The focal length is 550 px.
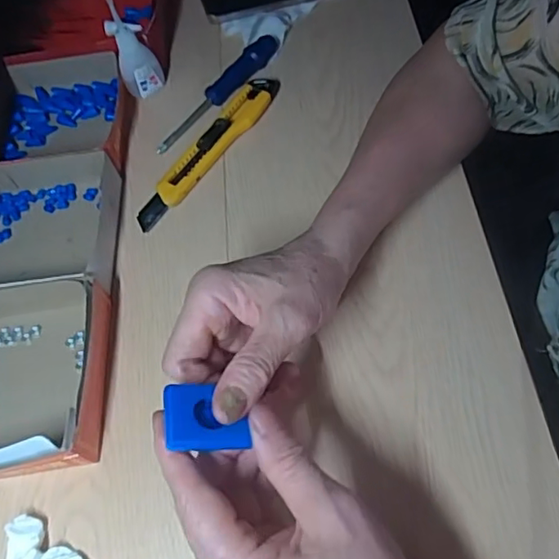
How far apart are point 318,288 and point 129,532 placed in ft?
0.59

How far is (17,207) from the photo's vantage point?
467 mm

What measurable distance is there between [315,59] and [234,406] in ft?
1.22

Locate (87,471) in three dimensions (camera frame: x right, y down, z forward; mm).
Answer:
(-115, 117, 361)

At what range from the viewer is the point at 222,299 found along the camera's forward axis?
0.31m

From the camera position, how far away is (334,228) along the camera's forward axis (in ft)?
1.12

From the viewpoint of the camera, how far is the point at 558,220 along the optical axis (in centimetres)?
51.9

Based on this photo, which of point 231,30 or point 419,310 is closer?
point 419,310

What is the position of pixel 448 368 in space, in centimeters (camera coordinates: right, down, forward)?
(11.3, 5.8, 35.5)

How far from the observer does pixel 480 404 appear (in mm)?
341

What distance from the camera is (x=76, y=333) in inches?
15.91

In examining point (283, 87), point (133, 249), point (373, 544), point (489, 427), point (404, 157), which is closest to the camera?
point (373, 544)

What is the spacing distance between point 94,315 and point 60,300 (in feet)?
0.17

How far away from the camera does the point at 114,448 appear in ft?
1.20

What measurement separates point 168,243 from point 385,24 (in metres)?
0.32

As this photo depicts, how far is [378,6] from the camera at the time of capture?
0.55 metres

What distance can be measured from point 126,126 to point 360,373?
295 millimetres

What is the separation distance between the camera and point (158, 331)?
0.40 metres

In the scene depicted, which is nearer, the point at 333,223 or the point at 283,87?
the point at 333,223

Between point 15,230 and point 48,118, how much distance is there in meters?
0.12

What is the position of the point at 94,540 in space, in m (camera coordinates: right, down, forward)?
(-0.105, 0.150, 0.342)

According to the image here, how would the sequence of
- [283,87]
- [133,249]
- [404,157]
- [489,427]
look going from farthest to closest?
[283,87]
[133,249]
[404,157]
[489,427]

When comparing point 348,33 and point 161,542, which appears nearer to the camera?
point 161,542
